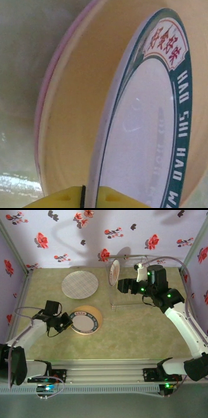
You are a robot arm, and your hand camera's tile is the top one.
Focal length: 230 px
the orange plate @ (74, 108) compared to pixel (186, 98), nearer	the orange plate @ (74, 108)
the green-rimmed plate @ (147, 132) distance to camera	18.1 cm
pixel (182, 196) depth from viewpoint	22.5 cm
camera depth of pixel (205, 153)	23.1 cm
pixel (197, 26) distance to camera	18.4 cm
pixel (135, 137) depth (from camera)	17.3 cm
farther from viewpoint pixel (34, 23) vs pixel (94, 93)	pixel (94, 93)
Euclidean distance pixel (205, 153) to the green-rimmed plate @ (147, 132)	8.8 cm
